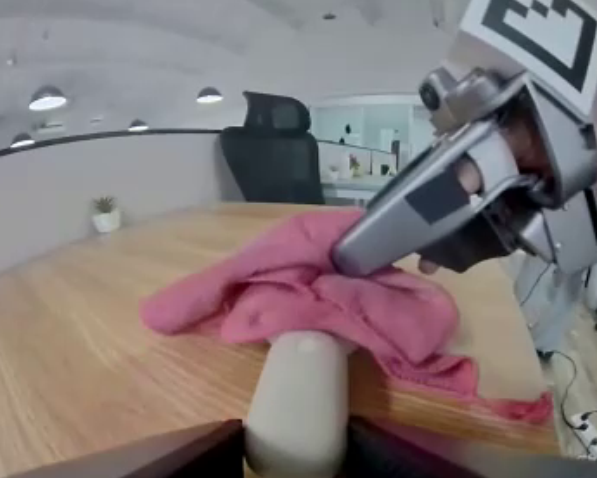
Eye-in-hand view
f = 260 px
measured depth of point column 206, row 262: 32.9 centimetres
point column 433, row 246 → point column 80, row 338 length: 28.1 centimetres
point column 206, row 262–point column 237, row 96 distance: 658.1 centimetres
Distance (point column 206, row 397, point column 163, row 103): 748.6 centimetres
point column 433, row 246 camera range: 15.5 centimetres
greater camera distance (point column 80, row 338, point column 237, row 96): point column 237, row 96
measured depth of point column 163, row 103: 590.2 centimetres
